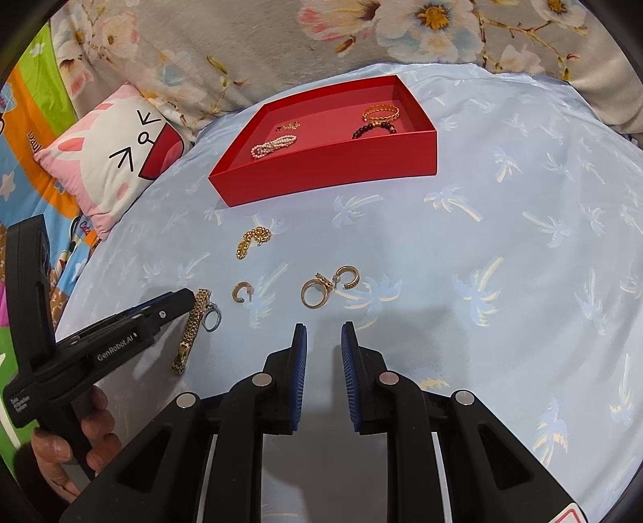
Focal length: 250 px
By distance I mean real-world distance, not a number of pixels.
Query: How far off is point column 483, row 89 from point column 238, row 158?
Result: 42.2 cm
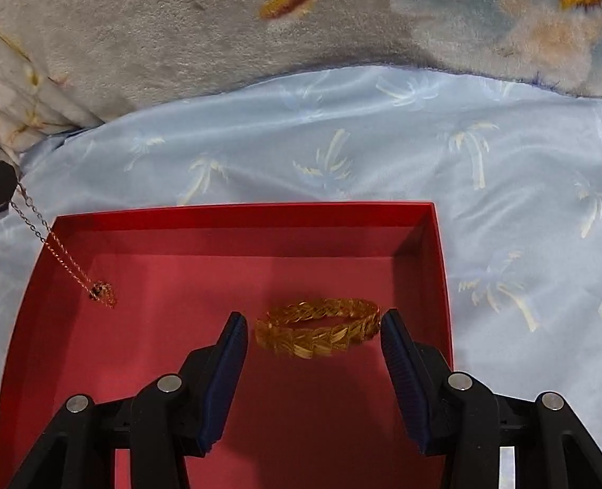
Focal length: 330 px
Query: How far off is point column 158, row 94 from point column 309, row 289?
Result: 24.5 cm
